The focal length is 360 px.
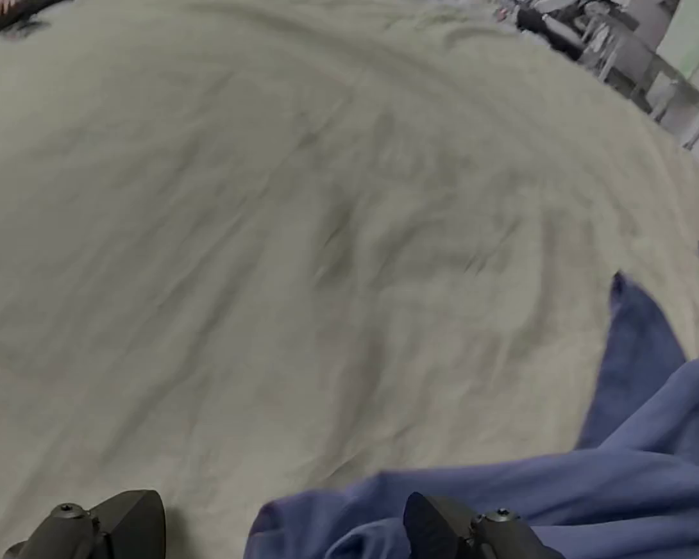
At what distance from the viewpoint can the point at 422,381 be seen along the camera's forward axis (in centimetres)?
13.9

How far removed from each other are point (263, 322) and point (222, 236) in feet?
0.158

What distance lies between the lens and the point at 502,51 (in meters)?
0.486

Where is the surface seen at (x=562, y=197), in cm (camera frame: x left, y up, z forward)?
(-16.3, 6.6, 25.0)

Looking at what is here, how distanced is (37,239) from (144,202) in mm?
60

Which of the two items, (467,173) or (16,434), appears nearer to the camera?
(16,434)

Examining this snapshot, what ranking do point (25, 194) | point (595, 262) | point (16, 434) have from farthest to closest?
point (595, 262) → point (25, 194) → point (16, 434)

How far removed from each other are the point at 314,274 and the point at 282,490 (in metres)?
0.088

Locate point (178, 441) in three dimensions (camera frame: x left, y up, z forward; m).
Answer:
(0.057, -0.054, 0.105)

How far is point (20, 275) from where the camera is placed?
0.404 feet

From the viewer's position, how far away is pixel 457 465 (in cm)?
12.3

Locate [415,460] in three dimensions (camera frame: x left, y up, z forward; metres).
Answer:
(-0.026, -0.064, 0.121)

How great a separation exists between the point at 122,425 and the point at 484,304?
0.531ft

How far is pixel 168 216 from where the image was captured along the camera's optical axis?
15.9 centimetres

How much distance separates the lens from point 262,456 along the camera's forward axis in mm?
109

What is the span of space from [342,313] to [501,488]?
99 millimetres

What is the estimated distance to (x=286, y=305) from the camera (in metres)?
0.144

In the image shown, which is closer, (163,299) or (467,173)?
(163,299)

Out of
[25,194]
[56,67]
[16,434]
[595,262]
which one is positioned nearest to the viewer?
[16,434]

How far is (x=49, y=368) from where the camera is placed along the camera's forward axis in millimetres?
105

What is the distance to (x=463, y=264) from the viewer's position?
180mm

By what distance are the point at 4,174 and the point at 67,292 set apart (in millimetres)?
128

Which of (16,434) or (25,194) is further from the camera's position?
(25,194)
